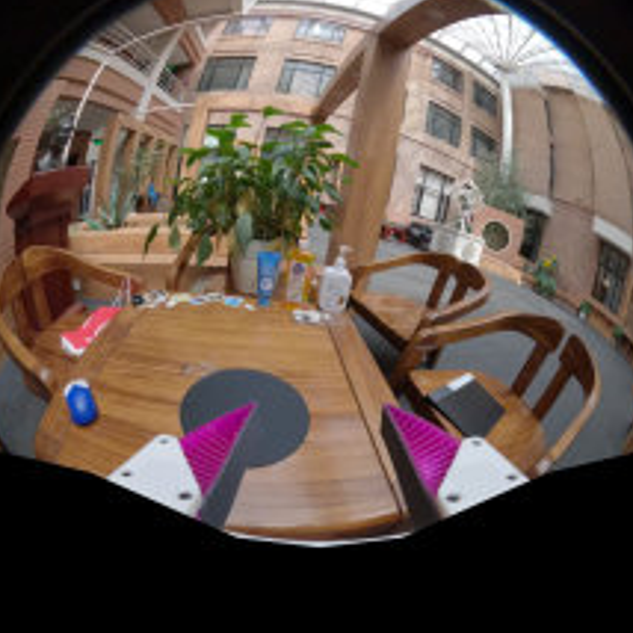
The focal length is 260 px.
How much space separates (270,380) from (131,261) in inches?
68.28

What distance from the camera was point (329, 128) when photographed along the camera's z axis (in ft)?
2.868

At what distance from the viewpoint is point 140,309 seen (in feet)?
1.962

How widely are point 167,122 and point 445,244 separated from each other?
26.619 ft

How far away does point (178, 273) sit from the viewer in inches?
39.30

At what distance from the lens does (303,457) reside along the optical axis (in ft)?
1.091

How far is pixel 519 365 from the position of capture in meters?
1.826

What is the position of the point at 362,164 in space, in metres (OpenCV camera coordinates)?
(0.313, -1.049, 1.544)

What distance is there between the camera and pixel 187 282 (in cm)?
157.4

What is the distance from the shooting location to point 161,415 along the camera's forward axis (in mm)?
335

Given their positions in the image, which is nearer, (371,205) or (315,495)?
(315,495)

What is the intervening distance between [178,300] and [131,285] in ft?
0.987

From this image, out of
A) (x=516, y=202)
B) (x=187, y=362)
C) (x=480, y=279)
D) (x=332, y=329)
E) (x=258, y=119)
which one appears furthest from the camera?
(x=516, y=202)

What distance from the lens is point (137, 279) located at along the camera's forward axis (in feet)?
2.614

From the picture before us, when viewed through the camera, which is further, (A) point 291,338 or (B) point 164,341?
(A) point 291,338

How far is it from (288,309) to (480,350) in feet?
6.577

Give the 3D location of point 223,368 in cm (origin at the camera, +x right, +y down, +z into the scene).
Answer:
(-18.2, 10.1, 47.7)

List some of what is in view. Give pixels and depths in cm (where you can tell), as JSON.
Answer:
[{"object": "wooden chair", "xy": [510, 368], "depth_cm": 176.0}, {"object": "round wooden table", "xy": [167, 353], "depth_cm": 47.3}, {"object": "potted plant", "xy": [255, 184], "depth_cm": 101.9}, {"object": "mouse", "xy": [84, 406]}]
